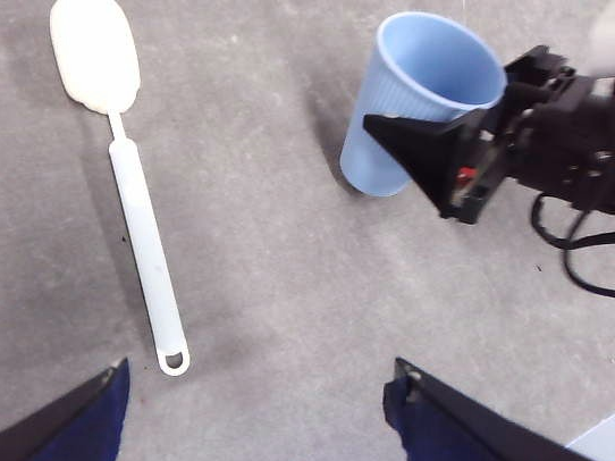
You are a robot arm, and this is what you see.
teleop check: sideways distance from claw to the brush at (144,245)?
left by 7.6 centimetres
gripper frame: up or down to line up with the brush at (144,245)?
down
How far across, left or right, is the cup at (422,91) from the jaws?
right by 9.6 centimetres
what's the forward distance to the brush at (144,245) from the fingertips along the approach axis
20.7 centimetres
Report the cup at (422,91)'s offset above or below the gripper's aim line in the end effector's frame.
up by 6.5 centimetres
